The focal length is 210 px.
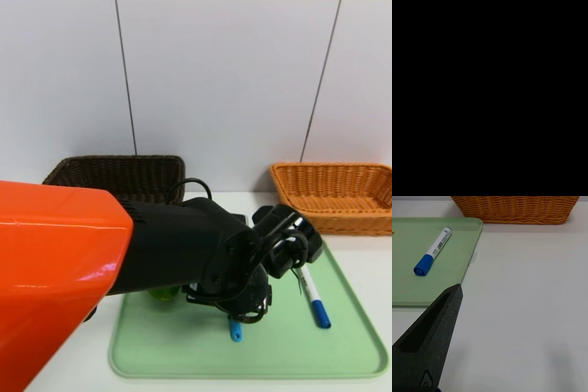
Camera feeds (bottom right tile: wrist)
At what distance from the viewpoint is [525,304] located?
261mm

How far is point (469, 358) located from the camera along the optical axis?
212mm

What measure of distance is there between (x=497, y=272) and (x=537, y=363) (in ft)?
0.535

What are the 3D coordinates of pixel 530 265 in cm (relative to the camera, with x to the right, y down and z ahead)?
(6.6, -4.6, 32.7)

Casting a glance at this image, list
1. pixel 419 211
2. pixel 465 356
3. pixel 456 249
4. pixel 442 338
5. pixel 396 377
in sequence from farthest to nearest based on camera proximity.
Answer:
pixel 419 211 > pixel 456 249 > pixel 465 356 > pixel 442 338 > pixel 396 377

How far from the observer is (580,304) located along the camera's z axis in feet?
0.821

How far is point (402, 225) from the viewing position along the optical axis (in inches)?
18.88

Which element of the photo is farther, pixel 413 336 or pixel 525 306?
pixel 525 306

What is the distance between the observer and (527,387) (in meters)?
0.180

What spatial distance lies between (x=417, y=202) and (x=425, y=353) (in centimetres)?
63.4

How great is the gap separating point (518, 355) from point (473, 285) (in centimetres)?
13.3

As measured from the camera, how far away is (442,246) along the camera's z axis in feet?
1.253

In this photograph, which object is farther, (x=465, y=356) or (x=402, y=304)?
(x=402, y=304)

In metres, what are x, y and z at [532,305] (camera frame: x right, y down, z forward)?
(0.056, 0.015, 0.259)

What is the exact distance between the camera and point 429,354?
0.079 meters

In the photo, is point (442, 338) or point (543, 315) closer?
point (442, 338)

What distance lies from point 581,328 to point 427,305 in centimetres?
19.0

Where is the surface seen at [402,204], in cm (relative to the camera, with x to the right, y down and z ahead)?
(-23.6, -24.5, 60.9)

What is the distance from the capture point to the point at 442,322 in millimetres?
94

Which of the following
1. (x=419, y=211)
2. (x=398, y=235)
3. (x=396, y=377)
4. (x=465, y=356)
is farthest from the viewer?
(x=419, y=211)

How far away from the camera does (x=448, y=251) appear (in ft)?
1.239

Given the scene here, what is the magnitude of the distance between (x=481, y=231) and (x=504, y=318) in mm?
245

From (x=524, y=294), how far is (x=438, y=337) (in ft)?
0.655
